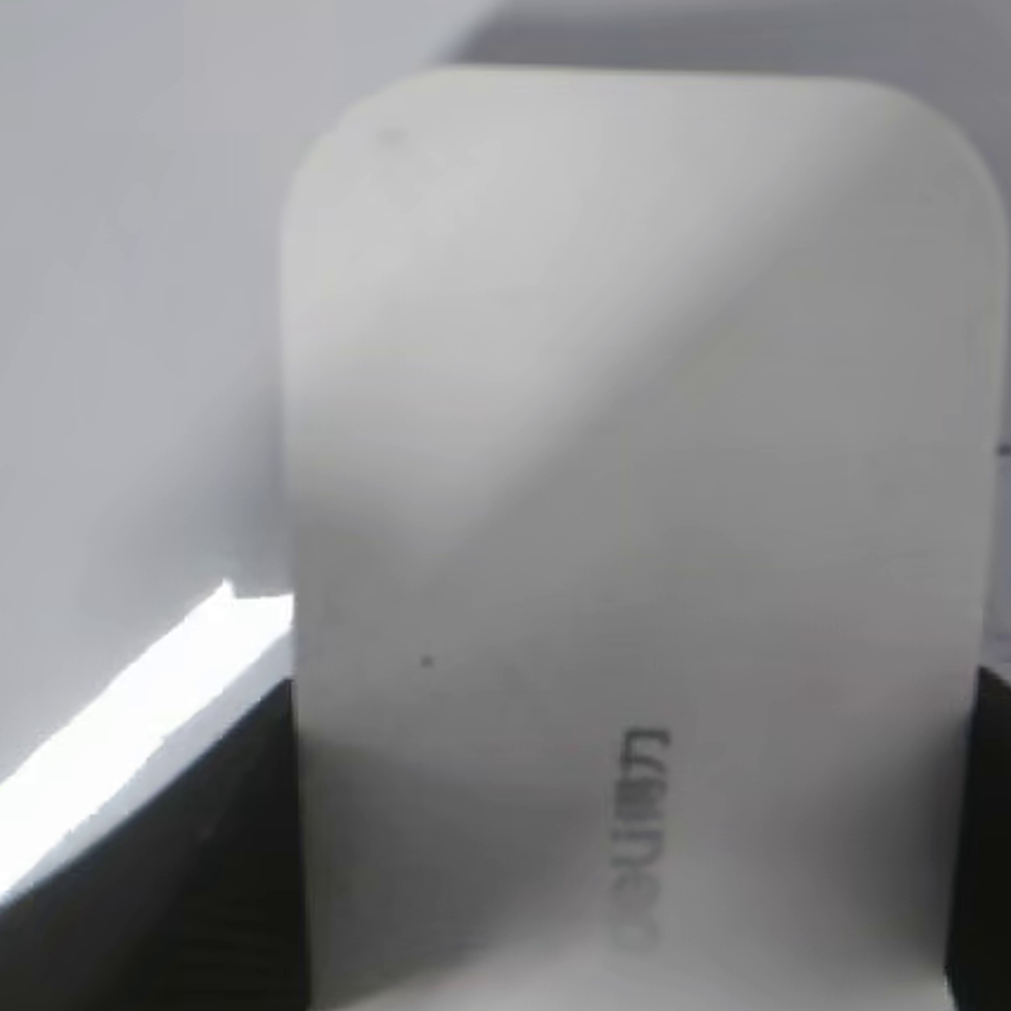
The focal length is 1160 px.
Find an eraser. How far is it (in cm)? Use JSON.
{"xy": [635, 576], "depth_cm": 9.8}
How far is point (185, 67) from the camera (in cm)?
13.3
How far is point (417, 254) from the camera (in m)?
0.093
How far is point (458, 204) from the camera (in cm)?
9.3
